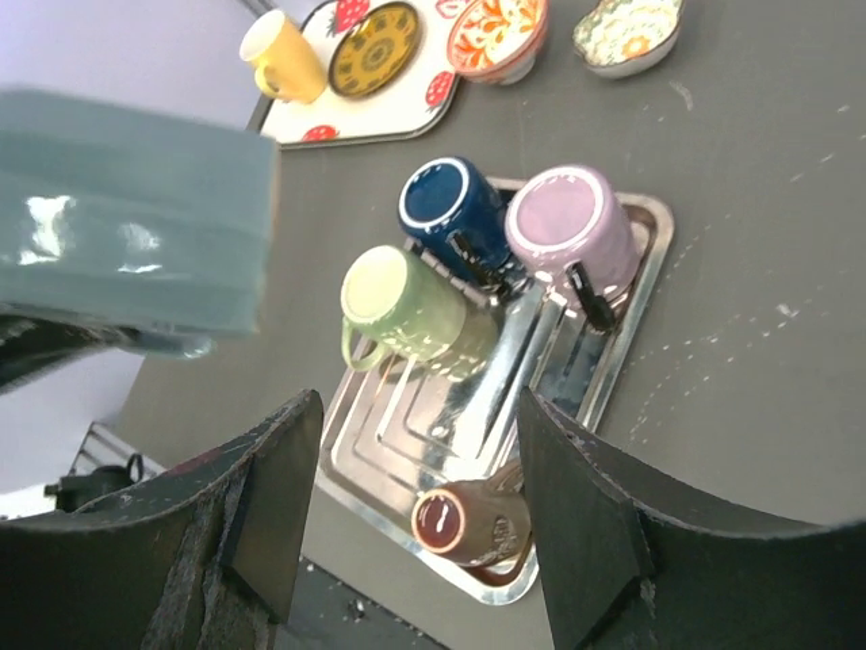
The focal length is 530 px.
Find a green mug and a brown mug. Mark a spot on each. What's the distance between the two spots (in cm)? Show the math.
Green mug: pixel (398, 304), depth ≈ 43.8 cm
Brown mug: pixel (470, 522), depth ≈ 34.9 cm
Gap across the image ≈ 15.7 cm
Depth gap = 43.8 − 34.9 = 8.9 cm
Total distance = √(gap across the image² + depth gap²) = √(15.7² + 8.9²) = 18.0 cm
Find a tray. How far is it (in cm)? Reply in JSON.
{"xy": [407, 432], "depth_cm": 49.8}
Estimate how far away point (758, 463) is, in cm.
34.6
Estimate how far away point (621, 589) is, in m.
0.072
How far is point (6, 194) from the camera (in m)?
0.155
